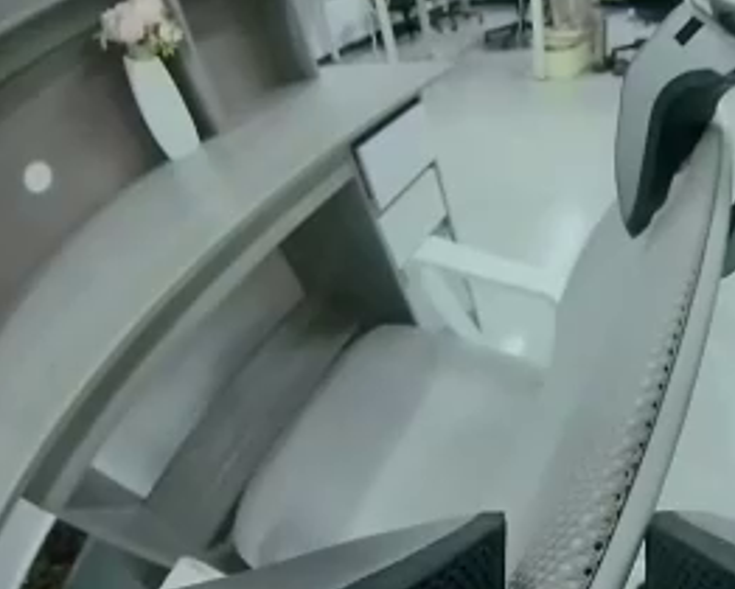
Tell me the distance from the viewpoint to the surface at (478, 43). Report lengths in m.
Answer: 3.433 meters
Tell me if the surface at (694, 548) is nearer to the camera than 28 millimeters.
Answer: no
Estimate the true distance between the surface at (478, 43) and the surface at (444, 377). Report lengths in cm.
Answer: 371.6 centimeters
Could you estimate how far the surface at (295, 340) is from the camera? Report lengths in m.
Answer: 1.000 meters
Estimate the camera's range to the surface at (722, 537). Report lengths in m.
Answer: 0.064 meters
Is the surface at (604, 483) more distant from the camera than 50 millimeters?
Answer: yes
